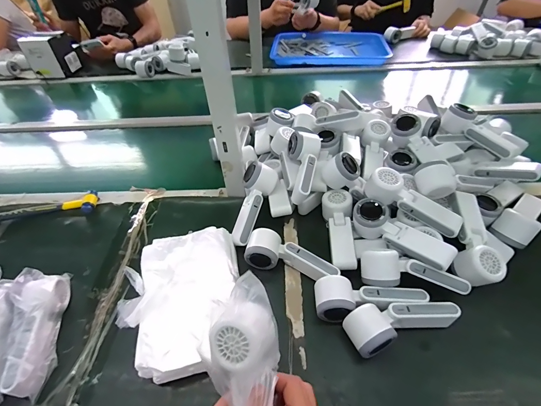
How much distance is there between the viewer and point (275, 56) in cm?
118.6

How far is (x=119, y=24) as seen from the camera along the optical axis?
1459 mm

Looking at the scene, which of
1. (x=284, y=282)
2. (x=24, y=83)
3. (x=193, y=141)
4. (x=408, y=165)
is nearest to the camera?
(x=284, y=282)

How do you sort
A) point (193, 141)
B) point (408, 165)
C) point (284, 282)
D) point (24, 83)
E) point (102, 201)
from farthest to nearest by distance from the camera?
point (193, 141)
point (24, 83)
point (102, 201)
point (408, 165)
point (284, 282)

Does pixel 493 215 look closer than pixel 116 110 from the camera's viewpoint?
Yes

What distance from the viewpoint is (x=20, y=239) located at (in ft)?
1.995

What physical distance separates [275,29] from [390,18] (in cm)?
61.2

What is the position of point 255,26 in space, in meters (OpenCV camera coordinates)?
(-0.054, -0.619, 1.022)

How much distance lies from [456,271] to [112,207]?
689 millimetres

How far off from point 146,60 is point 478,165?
46.15 inches

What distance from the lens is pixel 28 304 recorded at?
0.435 m

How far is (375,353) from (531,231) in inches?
14.07

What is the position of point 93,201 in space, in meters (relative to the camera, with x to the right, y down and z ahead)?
(-0.399, -0.004, 0.656)

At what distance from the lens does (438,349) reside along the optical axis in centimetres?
42.7

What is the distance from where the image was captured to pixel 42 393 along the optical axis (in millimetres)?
403

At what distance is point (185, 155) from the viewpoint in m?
2.119

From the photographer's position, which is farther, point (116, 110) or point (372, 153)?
point (116, 110)

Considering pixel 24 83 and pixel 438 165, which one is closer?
pixel 438 165

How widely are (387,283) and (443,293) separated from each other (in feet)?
0.283

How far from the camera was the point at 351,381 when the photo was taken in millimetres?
406

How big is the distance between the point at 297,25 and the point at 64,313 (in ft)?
4.143

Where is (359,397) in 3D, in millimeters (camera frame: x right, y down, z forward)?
(118, 258, 392)

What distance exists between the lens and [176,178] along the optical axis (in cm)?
219.8
